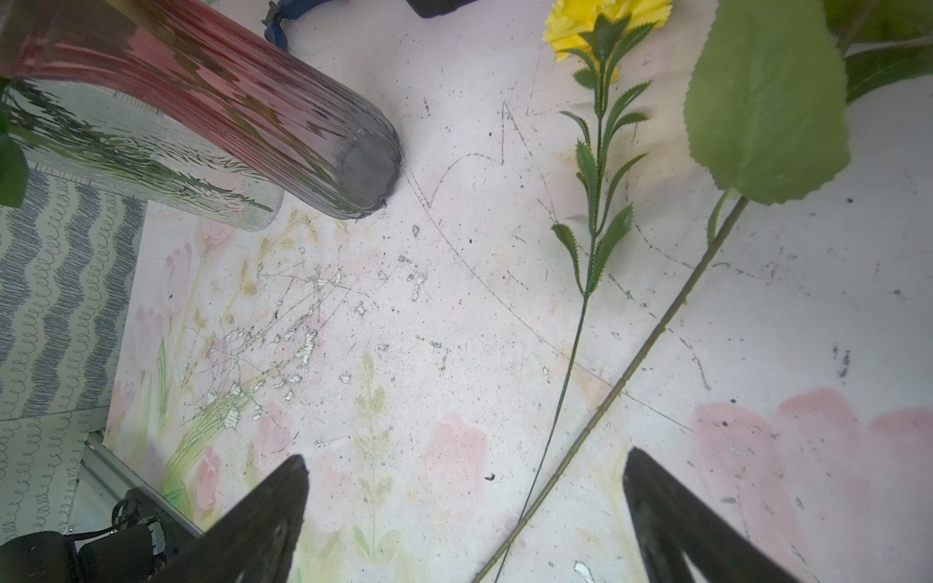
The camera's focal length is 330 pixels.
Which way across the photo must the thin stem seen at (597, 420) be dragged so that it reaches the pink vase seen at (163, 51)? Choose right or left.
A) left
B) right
A

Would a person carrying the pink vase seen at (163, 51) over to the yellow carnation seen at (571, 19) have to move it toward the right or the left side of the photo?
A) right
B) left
A

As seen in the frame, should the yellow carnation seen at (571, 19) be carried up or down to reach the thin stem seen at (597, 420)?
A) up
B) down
B

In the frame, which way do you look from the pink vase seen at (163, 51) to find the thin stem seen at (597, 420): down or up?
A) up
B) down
B

